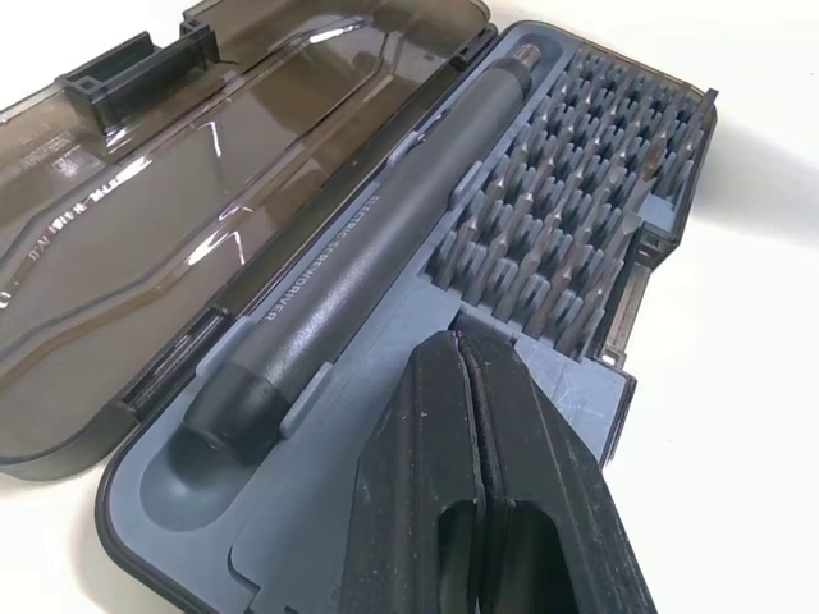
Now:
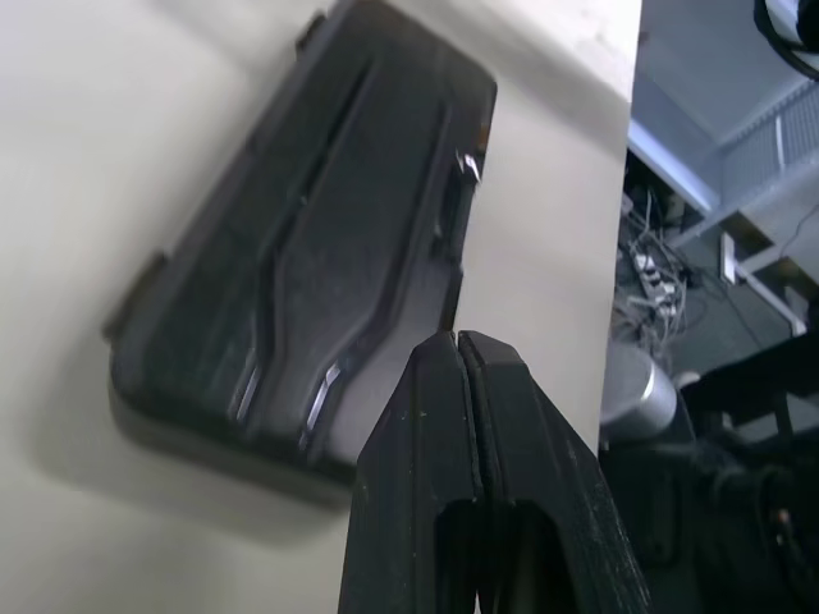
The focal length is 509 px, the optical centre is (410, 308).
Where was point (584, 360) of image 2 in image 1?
out of view
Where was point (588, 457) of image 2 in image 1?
on the gripper
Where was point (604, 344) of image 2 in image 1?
out of view
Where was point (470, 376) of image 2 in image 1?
on the gripper
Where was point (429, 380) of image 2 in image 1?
on the gripper
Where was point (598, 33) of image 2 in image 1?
out of view
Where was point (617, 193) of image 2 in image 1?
out of view
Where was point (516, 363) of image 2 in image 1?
on the gripper
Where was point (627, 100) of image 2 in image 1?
out of view
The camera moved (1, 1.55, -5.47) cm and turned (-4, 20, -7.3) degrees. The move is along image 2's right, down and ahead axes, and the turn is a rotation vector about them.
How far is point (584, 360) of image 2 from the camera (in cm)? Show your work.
Match in image 1: out of view, so can't triangulate
Estimated depth: about 23.2 cm
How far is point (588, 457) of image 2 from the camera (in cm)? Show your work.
Match in image 1: it moves with the camera, so can't triangulate
Estimated depth: about 6.5 cm
